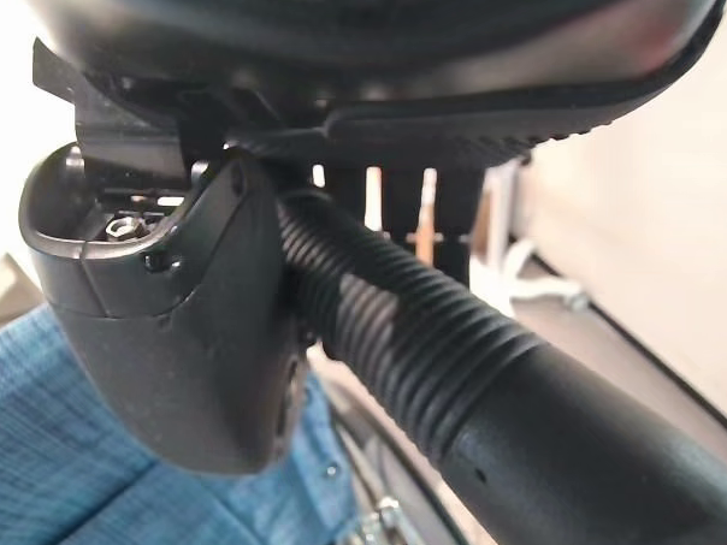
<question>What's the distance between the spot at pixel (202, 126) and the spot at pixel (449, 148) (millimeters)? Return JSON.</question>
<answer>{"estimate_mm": 48}</answer>
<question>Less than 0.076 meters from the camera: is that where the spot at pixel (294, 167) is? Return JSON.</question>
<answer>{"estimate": false}</answer>
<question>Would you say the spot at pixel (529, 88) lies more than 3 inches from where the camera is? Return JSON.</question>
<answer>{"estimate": false}</answer>
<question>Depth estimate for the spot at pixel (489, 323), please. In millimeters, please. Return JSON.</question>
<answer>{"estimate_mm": 71}</answer>
